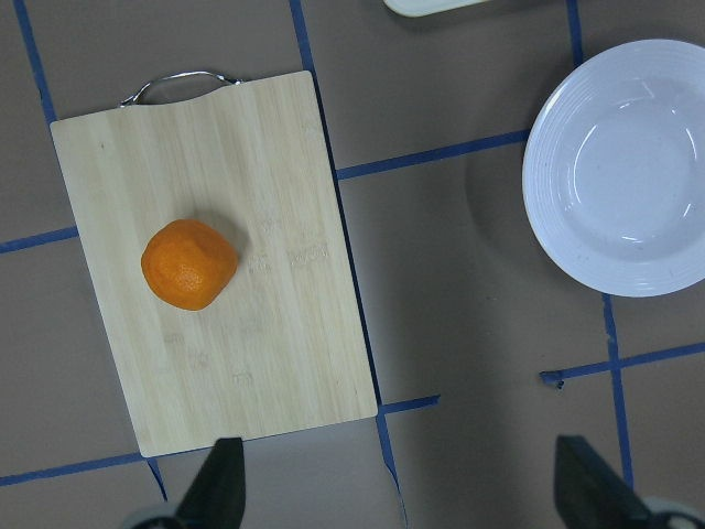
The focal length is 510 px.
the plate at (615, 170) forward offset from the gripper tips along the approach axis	0.330 m
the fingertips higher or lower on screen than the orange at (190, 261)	Lower
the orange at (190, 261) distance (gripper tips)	0.308 m
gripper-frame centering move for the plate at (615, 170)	Right by 0.226 m; up by 0.111 m
